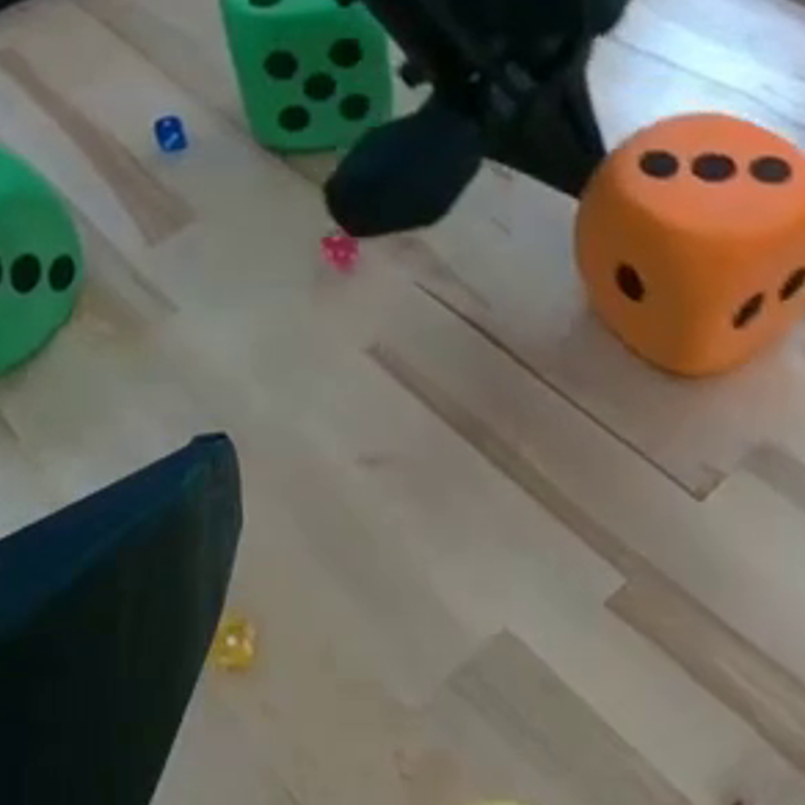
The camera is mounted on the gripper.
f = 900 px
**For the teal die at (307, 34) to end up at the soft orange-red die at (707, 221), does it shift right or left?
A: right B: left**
A

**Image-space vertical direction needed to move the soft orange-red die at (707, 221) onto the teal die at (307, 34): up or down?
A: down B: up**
B

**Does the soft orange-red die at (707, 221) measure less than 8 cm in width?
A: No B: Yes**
A

